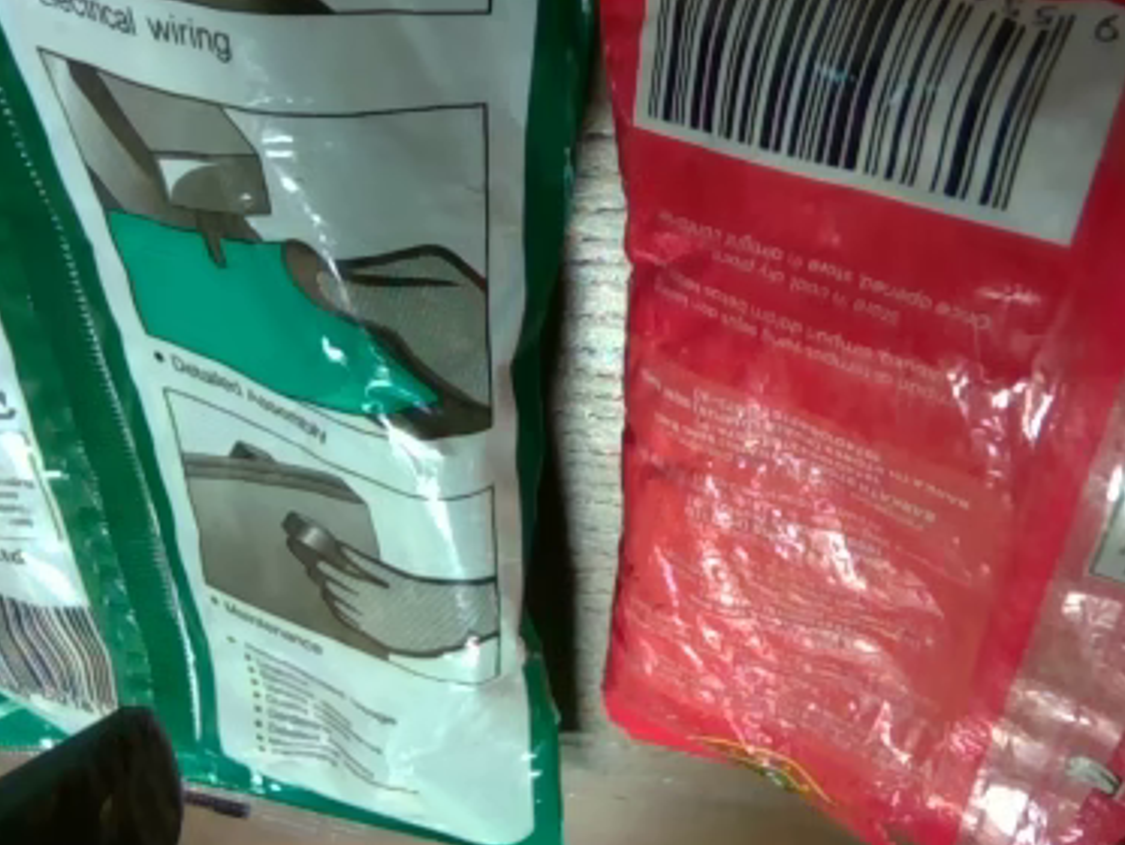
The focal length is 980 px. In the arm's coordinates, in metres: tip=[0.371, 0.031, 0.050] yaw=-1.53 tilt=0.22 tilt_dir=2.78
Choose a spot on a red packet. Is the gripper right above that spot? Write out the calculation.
Red packet: at (897, 541)
Where the gripper would land: (670, 534)
Offset right in the image ≈ 0.025 m
Offset up in the image ≈ 0.010 m
Image right, in the arm's axes = (cos(yaw), sin(yaw)) = (cos(-1.53), sin(-1.53)) = (0.041, -0.999)
Image up, in the arm's axes = (-sin(yaw), cos(yaw)) = (0.999, 0.041)
Move = offset right × image right + offset up × image up = 0.025 × (0.041, -0.999) + 0.010 × (0.999, 0.041) = (0.011, -0.025) m
Target = tip + move = (0.371, 0.031) + (0.011, -0.025) = (0.382, 0.006) m
Distance to move = √(0.011² + (-0.025)²) = 0.027 m
Lined up (within 0.02 m)? 0.027 ≥ 0.02, so no
